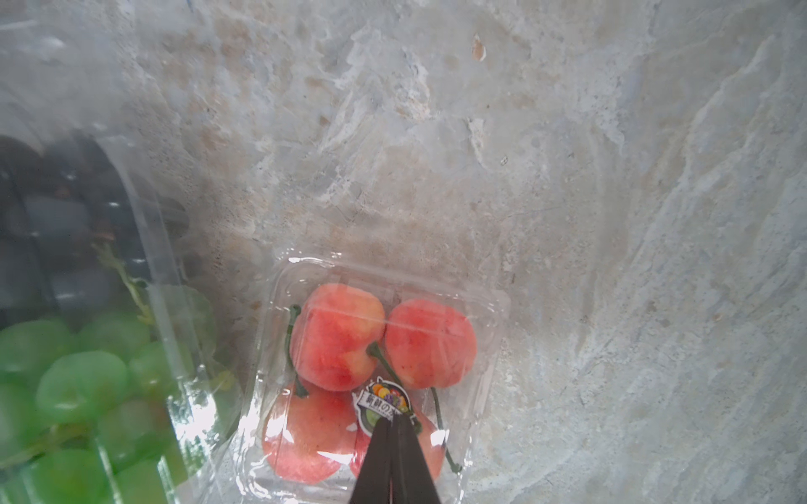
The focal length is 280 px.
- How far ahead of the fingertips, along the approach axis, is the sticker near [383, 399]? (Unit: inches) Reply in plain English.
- Projected onto the approach axis, the distance from the fingertips to the sticker near [383, 399] comes to 0.7 in.
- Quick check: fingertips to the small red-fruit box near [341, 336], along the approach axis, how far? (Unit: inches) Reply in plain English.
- Looking down the gripper's axis, the fingertips are behind the small red-fruit box near [341, 336] by 1.2 in.
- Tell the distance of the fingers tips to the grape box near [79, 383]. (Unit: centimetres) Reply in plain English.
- Measured at the fingertips, my distance to the grape box near [79, 383] is 9.5 cm.
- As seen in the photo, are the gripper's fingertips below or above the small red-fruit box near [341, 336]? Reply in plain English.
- The gripper's fingertips appear below the small red-fruit box near [341, 336] in the photo.
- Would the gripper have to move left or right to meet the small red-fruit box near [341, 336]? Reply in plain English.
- The lateral correction needed for the small red-fruit box near [341, 336] is to the left.
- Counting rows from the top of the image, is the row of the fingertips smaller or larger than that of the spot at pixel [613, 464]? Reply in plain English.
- The row number is smaller for the fingertips.
